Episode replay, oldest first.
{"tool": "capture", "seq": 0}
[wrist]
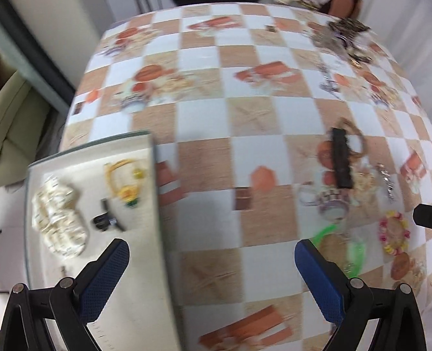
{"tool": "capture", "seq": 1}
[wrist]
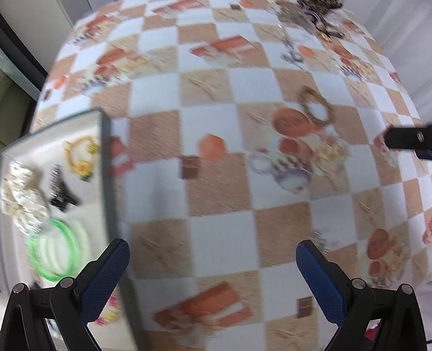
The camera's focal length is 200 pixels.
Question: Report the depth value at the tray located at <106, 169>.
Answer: Approx. 18.8 centimetres

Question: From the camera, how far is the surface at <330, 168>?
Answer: Approx. 21.6 centimetres

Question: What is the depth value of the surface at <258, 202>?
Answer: Approx. 20.3 centimetres

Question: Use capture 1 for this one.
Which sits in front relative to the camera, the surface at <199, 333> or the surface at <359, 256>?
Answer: The surface at <199, 333>

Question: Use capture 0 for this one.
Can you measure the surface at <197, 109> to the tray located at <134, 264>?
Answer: Approx. 20.6 centimetres

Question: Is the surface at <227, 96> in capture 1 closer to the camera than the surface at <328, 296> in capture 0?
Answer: No

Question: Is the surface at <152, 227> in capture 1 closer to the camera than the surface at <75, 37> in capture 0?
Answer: Yes

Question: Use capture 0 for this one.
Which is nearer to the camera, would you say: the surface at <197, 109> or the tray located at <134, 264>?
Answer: The tray located at <134, 264>

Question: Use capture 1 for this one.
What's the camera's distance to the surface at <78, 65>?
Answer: Approx. 25.2 centimetres

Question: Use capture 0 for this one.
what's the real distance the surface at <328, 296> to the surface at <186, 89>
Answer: Approx. 28.2 centimetres

